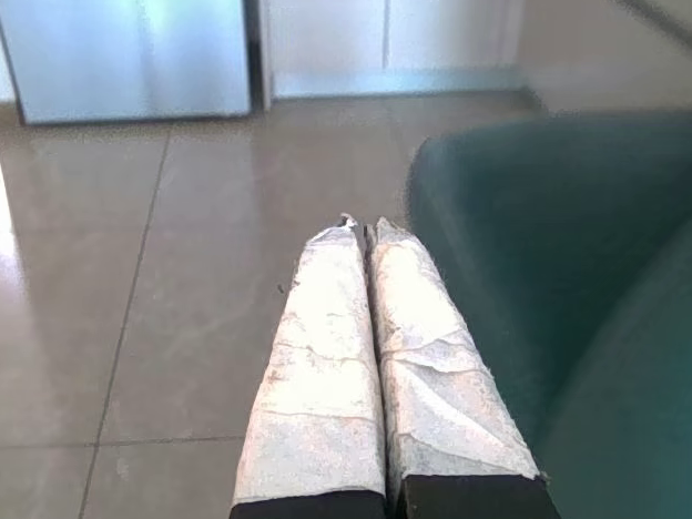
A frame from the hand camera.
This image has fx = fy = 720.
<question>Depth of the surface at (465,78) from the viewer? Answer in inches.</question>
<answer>Measured from the camera, the surface at (465,78) is 82.8 in away.</answer>
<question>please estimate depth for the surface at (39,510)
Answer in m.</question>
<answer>The estimated depth of the surface at (39,510) from the camera is 0.967 m.</answer>
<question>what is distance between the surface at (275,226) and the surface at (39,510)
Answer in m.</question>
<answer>The surface at (275,226) and the surface at (39,510) sit about 0.815 m from each other.</answer>
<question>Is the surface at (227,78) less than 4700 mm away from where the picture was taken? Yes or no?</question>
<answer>yes</answer>
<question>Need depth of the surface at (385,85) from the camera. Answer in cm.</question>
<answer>The surface at (385,85) sits 208.6 cm from the camera.</answer>
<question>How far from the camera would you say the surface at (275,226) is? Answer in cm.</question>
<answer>Looking through the camera, the surface at (275,226) is about 160.8 cm away.</answer>
